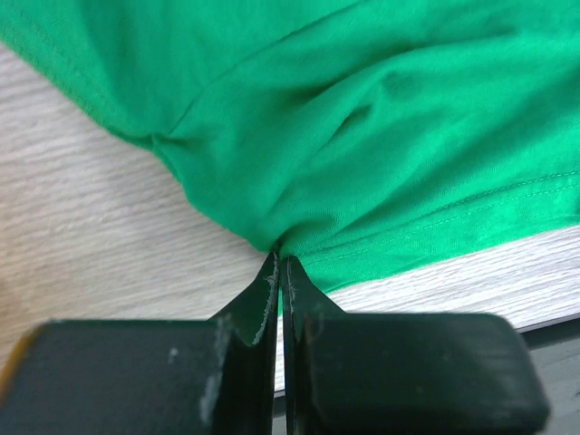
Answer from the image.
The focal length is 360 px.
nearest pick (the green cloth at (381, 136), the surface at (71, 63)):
The surface at (71, 63)
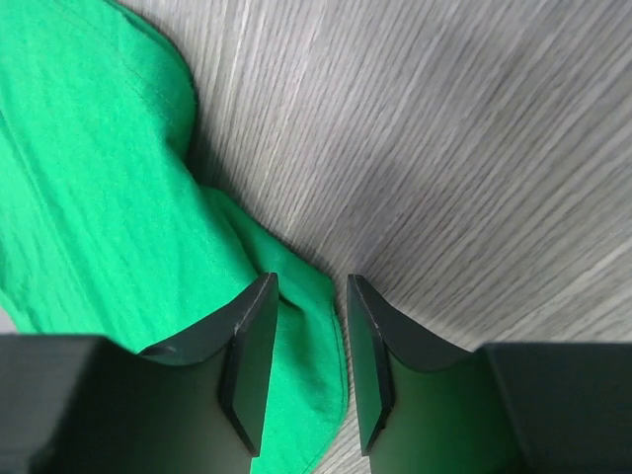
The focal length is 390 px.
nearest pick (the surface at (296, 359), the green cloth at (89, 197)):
The surface at (296, 359)
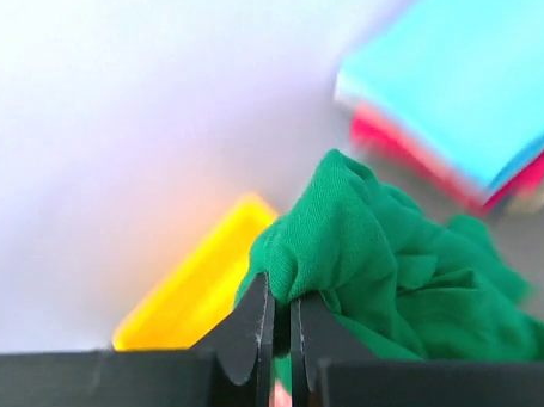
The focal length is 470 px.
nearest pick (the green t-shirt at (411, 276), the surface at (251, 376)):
The surface at (251, 376)
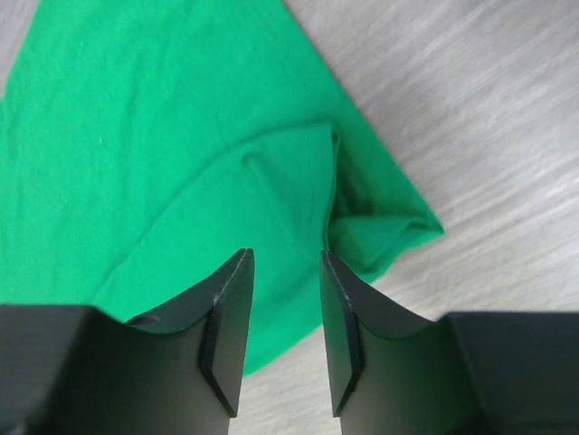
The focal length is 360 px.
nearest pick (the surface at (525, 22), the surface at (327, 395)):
The surface at (525, 22)
